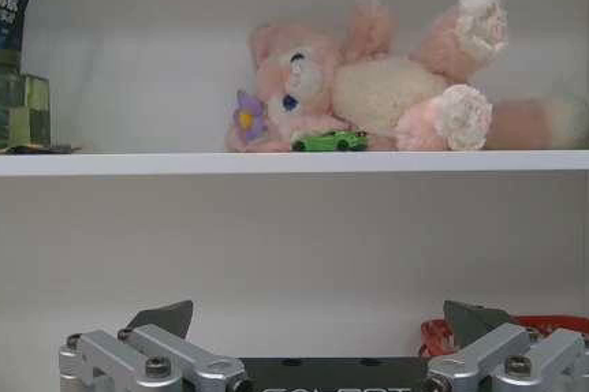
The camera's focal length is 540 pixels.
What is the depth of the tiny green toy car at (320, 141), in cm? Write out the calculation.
True size ≈ 7.6 cm
Edge pixels: (295, 141), (366, 141)
Size in the image = 366 - 295 = 71 px
Distance = focal length · true size / size in the image = 540 · 7.6 / 71 = 57.8 cm
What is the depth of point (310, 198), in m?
0.73
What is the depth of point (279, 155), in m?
0.49
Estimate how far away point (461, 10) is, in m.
0.54
